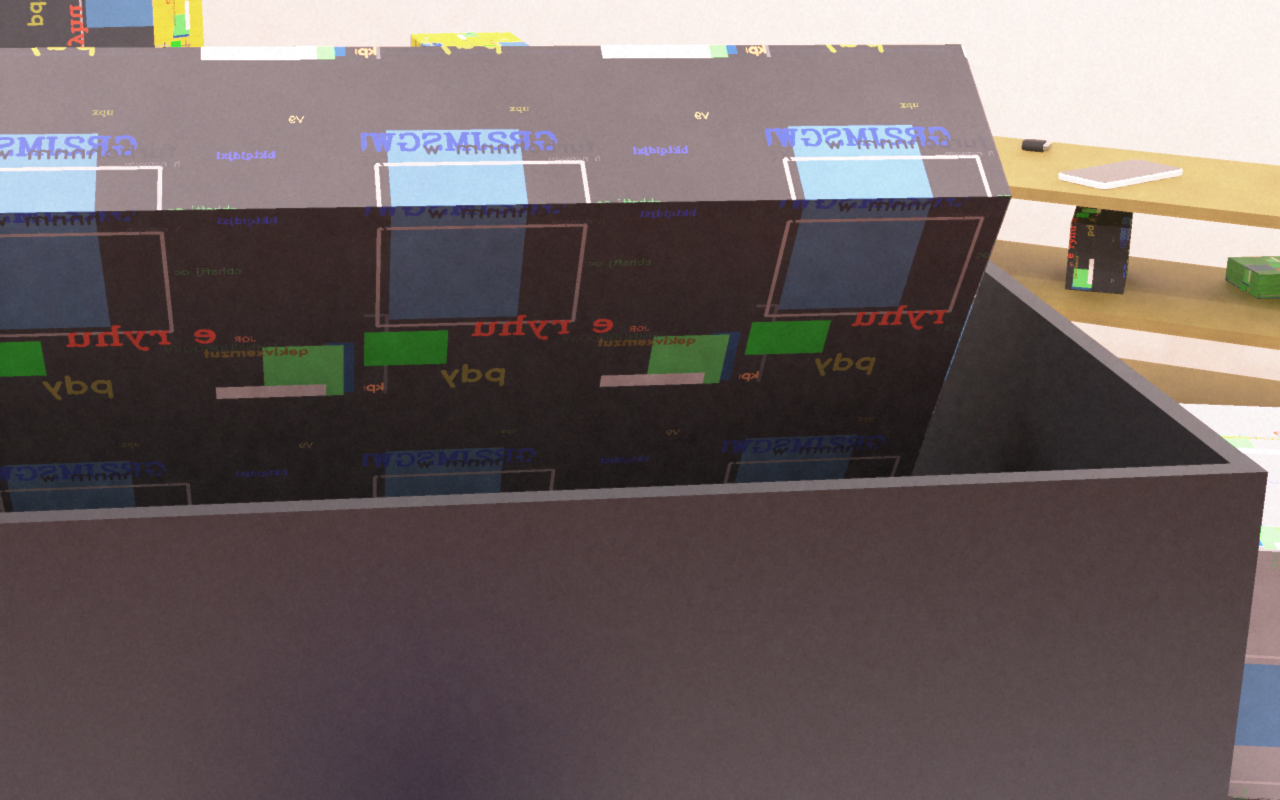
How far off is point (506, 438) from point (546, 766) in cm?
14.2

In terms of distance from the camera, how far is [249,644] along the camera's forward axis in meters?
0.44

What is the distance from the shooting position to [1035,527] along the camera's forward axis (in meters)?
0.46

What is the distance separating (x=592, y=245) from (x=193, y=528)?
0.460 ft

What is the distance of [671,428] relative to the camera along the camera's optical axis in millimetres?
589

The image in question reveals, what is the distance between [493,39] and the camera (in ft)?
4.20

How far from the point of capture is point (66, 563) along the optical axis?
0.43 metres

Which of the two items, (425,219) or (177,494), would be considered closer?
(425,219)

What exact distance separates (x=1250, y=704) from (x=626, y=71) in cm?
24.1

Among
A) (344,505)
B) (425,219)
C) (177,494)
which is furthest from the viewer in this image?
(177,494)

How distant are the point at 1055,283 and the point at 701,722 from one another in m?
2.06

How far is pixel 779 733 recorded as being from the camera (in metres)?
0.47

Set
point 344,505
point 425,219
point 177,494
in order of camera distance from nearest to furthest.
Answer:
point 344,505
point 425,219
point 177,494

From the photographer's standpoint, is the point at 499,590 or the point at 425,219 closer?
the point at 499,590

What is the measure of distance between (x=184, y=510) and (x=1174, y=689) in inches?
9.12

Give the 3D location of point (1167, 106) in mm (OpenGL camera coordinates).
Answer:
(808, 450, -3145)

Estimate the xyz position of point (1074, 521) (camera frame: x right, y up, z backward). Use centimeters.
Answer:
(9.8, -2.7, -46.5)

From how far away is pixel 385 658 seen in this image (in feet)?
1.47

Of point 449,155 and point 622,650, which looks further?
point 449,155

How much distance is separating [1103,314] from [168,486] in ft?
6.17

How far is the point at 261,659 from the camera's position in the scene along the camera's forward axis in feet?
1.45

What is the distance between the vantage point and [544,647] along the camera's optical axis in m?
0.45

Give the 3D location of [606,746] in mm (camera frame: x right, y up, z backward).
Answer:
(-8, -78, -463)
